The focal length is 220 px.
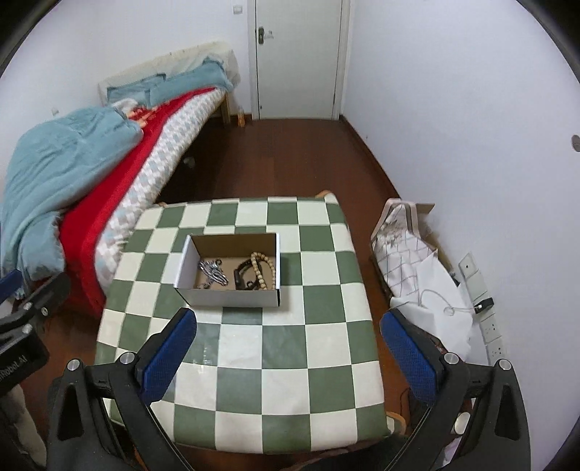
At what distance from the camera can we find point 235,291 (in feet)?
1.132

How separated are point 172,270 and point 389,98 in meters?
1.492

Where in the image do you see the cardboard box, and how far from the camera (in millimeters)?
(231,295), 357 millimeters

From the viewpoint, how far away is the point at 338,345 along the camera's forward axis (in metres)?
0.356

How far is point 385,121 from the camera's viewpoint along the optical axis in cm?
122.5

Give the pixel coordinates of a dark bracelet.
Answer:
[240, 277]

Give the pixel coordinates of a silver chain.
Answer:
(213, 273)

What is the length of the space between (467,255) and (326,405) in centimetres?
76.3

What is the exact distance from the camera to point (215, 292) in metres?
0.348

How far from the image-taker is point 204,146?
5.645 feet

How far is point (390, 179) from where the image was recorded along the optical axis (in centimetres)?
129.5

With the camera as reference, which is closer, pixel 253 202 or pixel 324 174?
pixel 253 202

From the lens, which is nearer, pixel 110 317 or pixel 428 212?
pixel 110 317

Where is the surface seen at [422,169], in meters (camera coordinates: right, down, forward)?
(0.672, -0.383, 0.925)

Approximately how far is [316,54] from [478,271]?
2186mm

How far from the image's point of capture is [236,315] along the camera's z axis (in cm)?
38.8

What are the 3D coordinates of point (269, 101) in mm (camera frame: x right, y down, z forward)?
(-194, -1489, 1951)

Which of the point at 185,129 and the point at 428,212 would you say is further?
the point at 185,129

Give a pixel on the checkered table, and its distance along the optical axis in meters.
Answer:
(290, 362), 0.338 meters

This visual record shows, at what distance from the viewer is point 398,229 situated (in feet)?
2.720

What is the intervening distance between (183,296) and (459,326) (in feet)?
2.553
